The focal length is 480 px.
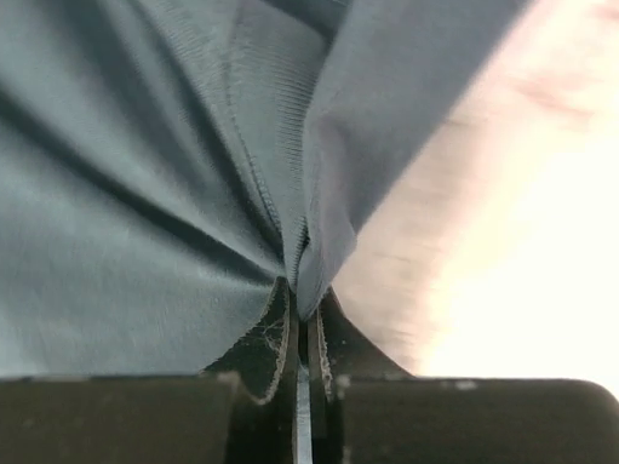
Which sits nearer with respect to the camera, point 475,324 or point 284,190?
point 284,190

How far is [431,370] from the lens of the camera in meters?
0.167

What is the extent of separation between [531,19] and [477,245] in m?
0.063

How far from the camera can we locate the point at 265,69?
0.111 meters

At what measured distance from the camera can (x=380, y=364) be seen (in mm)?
82

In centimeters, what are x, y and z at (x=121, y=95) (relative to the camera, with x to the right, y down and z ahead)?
(-4.7, -3.4, 11.7)

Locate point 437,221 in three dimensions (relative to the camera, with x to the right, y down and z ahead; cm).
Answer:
(3.8, -0.3, 13.9)

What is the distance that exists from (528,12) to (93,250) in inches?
5.22

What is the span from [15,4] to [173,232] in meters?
0.068

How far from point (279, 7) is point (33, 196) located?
0.087 metres

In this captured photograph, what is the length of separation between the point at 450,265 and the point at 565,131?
50mm

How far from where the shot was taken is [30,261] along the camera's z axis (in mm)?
142

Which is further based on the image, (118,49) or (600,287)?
(600,287)

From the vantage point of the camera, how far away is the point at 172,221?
0.135 metres

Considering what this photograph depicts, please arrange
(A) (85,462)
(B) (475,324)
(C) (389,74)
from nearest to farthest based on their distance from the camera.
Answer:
(A) (85,462) → (C) (389,74) → (B) (475,324)

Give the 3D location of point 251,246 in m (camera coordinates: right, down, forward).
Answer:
(-0.016, 0.004, 0.134)

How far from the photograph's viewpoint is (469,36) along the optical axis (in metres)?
0.111

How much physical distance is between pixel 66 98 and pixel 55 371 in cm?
9.9

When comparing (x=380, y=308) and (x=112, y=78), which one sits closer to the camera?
(x=112, y=78)

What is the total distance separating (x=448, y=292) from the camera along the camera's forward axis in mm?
151

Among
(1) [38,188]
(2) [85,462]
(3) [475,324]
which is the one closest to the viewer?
(2) [85,462]

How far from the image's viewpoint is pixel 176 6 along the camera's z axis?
107mm

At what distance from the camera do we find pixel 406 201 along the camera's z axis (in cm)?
13.6
